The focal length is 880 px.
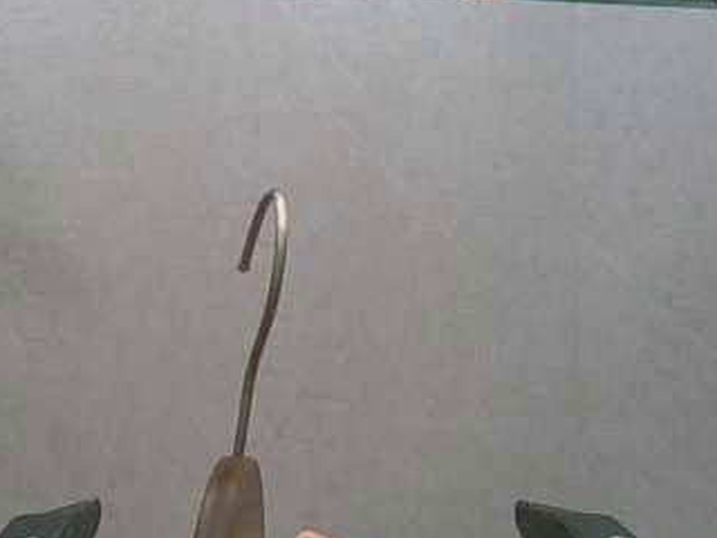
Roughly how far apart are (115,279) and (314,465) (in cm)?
47.1

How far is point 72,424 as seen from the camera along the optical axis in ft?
4.67

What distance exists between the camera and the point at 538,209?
5.237 feet

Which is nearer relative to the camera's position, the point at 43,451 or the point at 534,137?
the point at 43,451

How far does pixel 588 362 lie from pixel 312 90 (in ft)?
2.25

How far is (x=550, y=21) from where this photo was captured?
1.70 meters

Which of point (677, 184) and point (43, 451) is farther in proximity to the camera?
point (677, 184)

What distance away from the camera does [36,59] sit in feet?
5.26

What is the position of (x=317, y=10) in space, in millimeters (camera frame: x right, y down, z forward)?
(-82, -485, 1672)

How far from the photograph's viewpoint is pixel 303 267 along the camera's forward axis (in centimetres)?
146.3

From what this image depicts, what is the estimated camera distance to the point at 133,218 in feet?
5.03

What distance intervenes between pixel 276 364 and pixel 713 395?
73.7 cm

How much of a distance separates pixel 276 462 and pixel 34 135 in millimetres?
737

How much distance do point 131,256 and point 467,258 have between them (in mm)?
588

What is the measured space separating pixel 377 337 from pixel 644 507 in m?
0.52

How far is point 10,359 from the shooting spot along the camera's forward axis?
144.6cm

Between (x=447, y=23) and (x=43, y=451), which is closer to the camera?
(x=43, y=451)

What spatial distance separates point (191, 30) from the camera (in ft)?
5.39

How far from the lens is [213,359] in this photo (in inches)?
58.08

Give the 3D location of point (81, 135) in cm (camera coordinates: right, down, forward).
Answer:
(-50.5, -24.4, 156.9)

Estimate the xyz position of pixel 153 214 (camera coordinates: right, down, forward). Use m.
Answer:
(-0.366, -0.098, 1.538)
